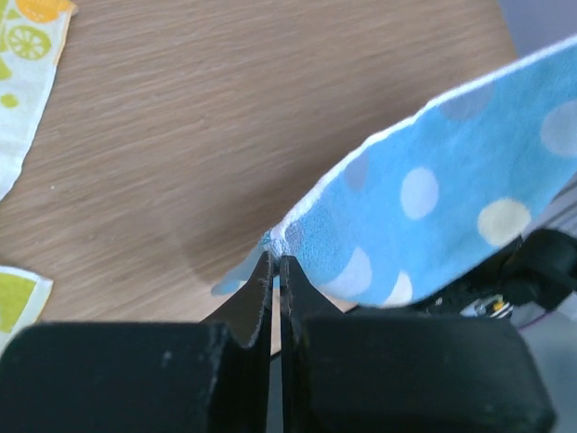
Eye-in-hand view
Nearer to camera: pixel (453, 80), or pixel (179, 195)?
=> pixel (179, 195)
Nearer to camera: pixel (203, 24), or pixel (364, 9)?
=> pixel (203, 24)
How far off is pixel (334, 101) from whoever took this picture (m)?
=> 0.48
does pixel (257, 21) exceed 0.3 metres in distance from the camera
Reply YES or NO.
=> YES
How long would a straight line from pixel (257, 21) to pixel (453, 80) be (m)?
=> 0.30
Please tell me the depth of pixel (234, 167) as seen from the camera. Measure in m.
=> 0.43
